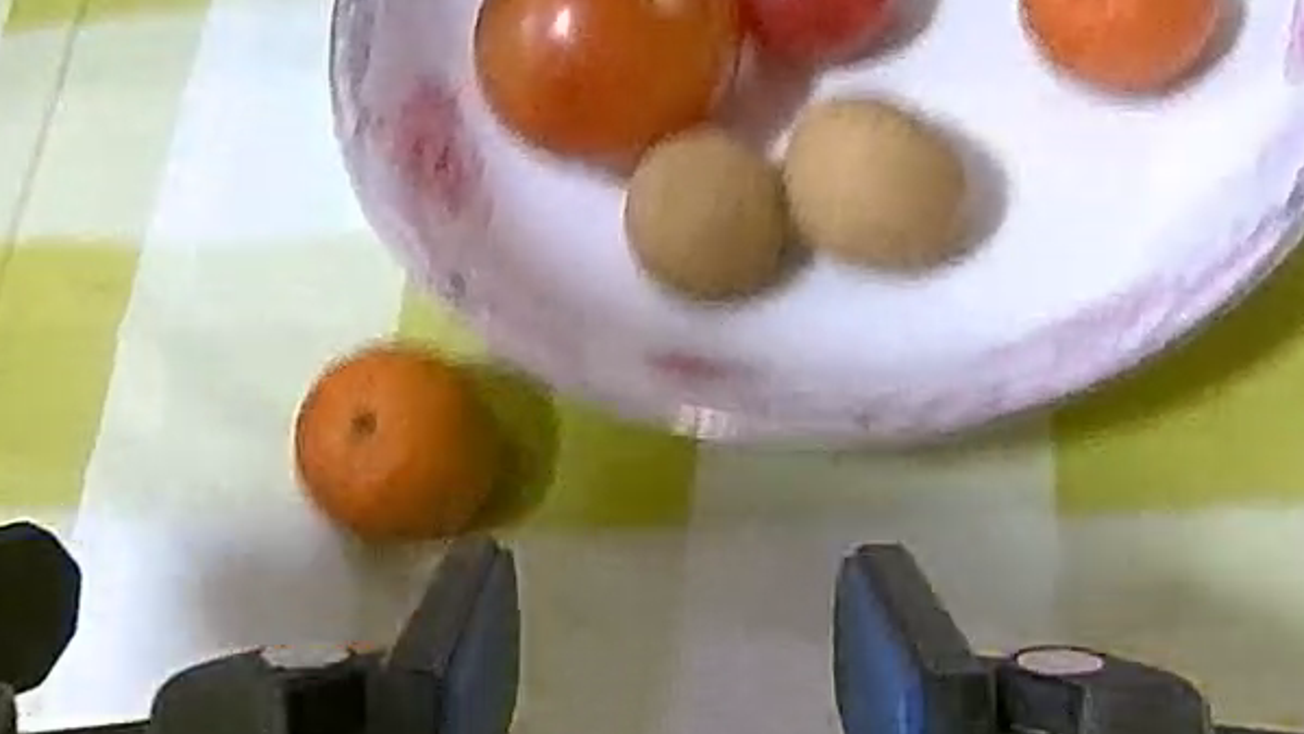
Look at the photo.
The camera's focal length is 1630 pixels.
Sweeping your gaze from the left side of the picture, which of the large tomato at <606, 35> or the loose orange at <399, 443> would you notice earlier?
the loose orange
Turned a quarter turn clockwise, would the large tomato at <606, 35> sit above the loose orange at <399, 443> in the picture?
no
